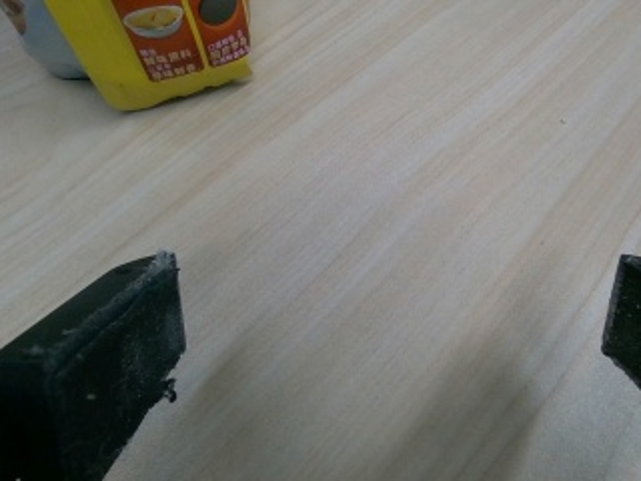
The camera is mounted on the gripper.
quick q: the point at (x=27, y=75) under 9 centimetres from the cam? nope
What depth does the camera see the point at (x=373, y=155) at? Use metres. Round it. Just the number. 0.14
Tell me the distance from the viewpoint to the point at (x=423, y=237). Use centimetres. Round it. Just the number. 13
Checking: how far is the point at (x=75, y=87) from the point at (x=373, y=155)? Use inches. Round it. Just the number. 4
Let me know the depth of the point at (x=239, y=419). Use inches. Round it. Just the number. 4
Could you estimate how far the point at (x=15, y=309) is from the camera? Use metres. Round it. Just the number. 0.12
